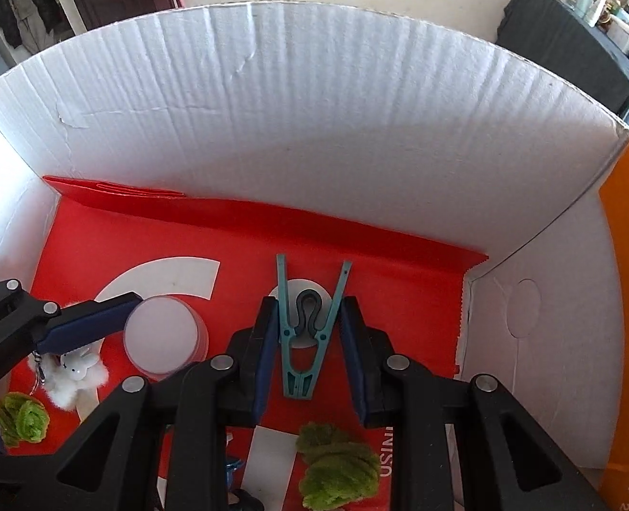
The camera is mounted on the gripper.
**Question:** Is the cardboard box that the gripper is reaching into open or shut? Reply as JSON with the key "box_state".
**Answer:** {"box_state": "open"}

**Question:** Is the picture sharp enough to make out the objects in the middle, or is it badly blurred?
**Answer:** Sharp enough to make out

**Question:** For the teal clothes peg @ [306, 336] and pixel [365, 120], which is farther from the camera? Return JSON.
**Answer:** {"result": "teal clothes peg @ [306, 336]"}

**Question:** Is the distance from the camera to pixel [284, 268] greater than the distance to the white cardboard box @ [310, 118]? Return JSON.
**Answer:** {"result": true}

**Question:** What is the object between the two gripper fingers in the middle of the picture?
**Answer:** A teal clothes peg

